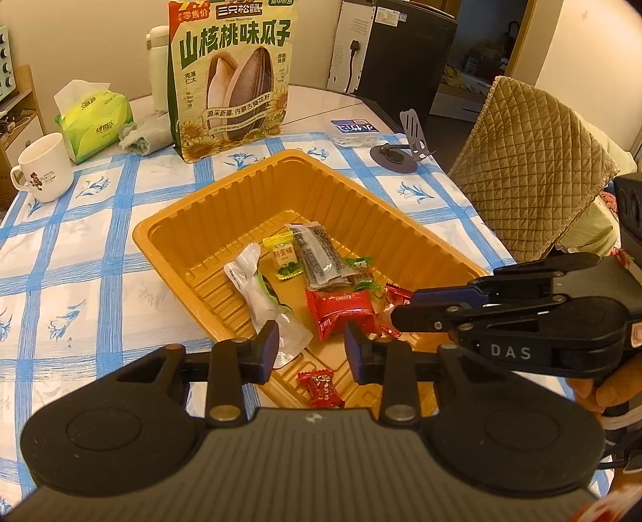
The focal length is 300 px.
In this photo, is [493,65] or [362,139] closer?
[362,139]

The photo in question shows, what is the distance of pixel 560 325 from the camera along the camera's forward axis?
9.6 cm

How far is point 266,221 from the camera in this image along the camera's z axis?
34.9 centimetres

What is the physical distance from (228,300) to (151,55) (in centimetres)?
52.0

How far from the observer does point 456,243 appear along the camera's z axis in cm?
37.9

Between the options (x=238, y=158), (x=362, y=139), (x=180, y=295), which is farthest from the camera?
(x=362, y=139)

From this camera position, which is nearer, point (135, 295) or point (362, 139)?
point (135, 295)

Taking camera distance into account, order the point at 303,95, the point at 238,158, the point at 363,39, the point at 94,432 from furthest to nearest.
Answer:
the point at 363,39 → the point at 303,95 → the point at 238,158 → the point at 94,432

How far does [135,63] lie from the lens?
785mm

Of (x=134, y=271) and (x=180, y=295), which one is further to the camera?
(x=134, y=271)

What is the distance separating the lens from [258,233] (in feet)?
1.10

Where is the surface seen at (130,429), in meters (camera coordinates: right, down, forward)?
(-0.039, 0.038, 0.047)

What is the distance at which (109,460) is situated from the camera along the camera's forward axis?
0.122 ft

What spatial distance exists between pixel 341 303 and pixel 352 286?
4.4cm

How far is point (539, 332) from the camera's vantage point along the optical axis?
0.322ft

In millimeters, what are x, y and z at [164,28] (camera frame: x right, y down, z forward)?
(-287, -435, 401)

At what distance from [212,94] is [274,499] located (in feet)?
1.41

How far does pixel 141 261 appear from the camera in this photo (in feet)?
0.95

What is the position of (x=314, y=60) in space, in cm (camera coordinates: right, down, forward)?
(0.5, -75.1, 98.5)

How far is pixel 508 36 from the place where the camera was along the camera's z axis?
2861 millimetres

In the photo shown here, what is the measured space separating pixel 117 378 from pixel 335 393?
188 mm

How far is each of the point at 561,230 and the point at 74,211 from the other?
1013mm

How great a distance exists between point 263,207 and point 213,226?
0.07m
